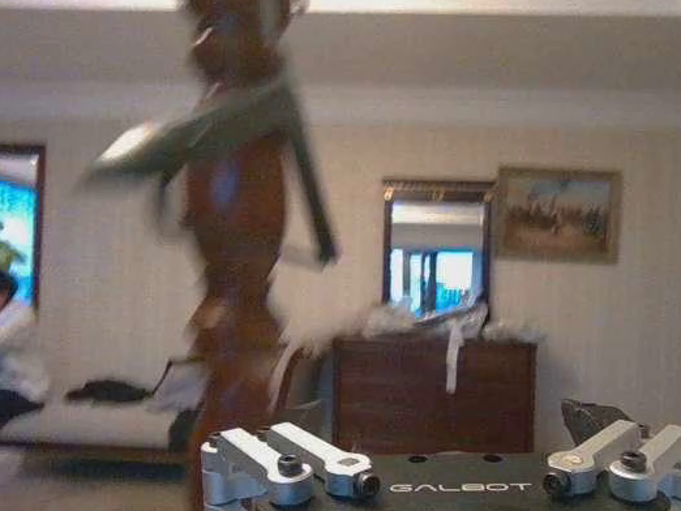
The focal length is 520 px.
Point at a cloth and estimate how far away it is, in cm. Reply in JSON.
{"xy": [21, 373], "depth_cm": 282.0}
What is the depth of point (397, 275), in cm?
345.2
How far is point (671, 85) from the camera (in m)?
3.291
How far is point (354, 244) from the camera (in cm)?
349.8
